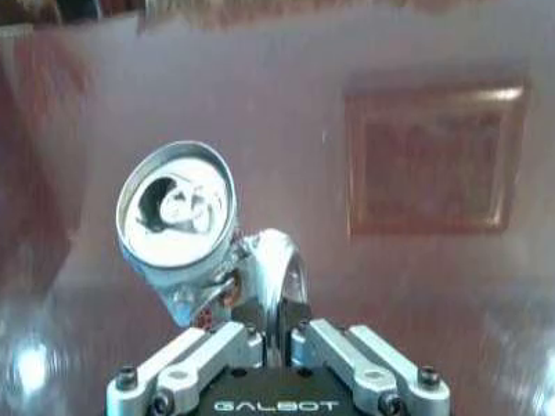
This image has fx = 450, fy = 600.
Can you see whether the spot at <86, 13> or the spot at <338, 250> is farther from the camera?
the spot at <86, 13>
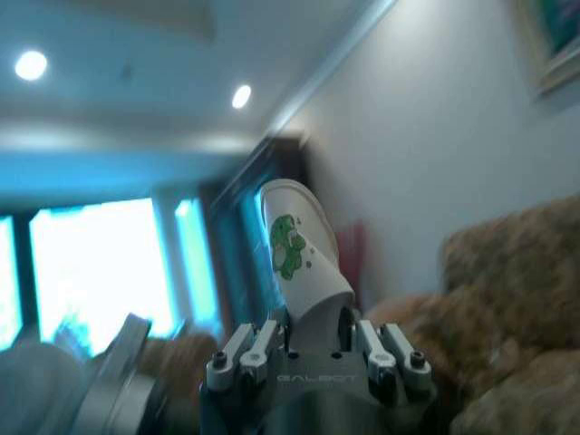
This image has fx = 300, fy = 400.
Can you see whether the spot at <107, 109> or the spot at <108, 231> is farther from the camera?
the spot at <108, 231>
